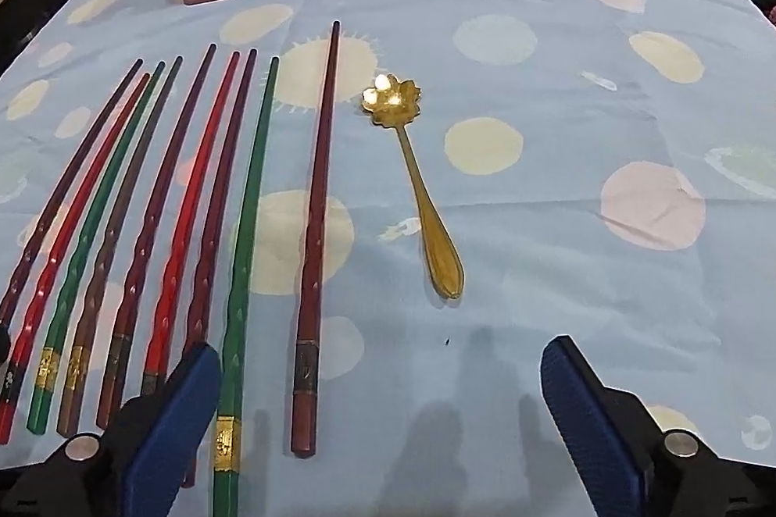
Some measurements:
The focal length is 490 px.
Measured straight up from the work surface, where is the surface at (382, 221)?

0.0 centimeters.

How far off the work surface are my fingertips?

3.3 centimeters.

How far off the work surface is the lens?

15.9 centimeters.

